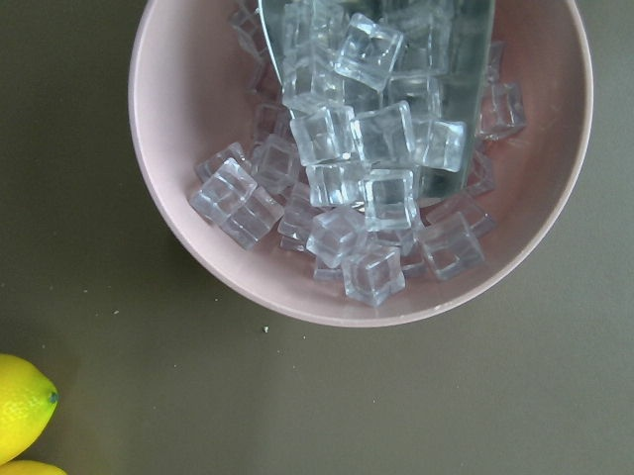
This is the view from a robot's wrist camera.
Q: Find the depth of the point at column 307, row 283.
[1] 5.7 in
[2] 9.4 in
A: 2
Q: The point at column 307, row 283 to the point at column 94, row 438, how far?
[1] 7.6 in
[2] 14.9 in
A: 1
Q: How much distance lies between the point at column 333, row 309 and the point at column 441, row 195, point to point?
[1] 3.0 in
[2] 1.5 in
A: 1
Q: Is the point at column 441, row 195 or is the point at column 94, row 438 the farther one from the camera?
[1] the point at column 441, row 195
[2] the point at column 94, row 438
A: 2
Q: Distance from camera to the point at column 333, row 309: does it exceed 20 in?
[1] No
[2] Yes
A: 1
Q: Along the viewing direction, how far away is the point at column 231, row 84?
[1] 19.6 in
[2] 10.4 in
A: 2
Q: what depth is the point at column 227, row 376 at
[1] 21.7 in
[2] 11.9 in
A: 2
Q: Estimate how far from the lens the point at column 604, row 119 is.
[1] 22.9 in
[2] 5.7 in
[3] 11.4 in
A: 3
